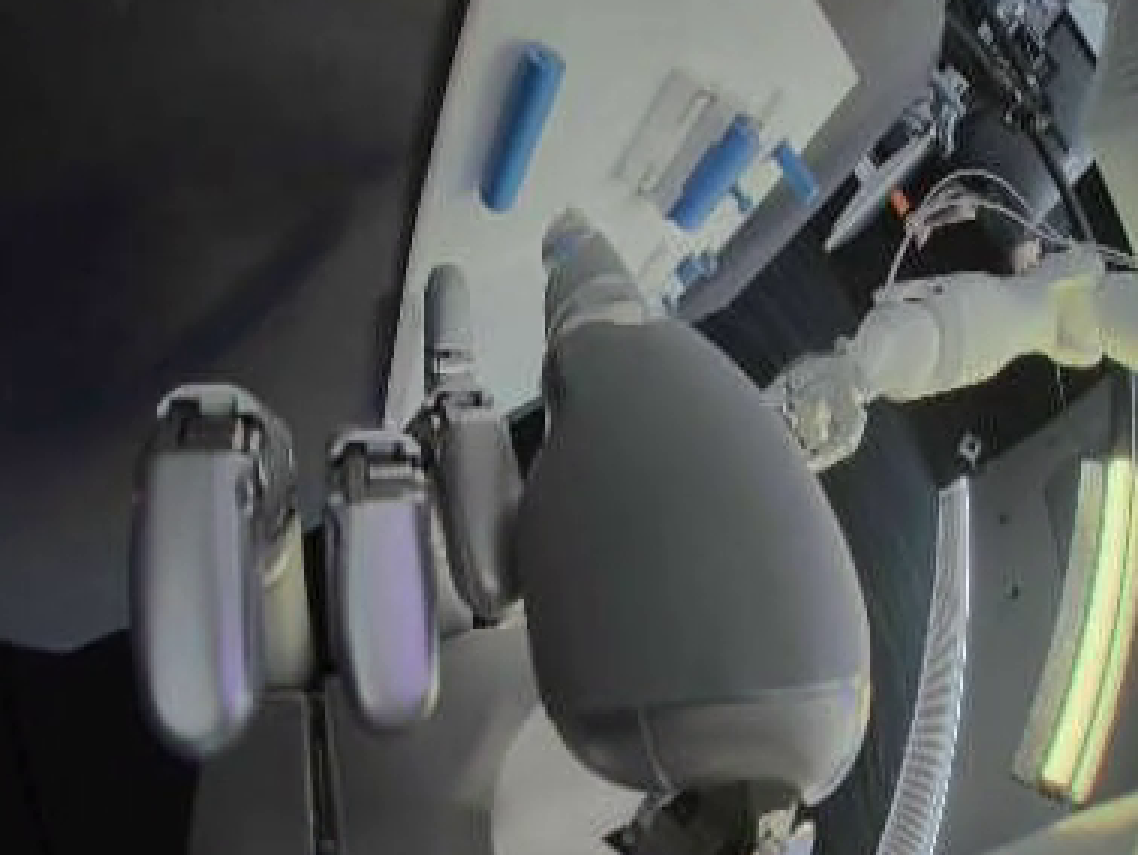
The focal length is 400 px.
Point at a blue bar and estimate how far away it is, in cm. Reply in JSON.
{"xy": [540, 70], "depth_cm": 10.7}
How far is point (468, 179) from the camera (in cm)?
14.6
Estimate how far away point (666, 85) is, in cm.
16.4
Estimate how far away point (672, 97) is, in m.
0.167
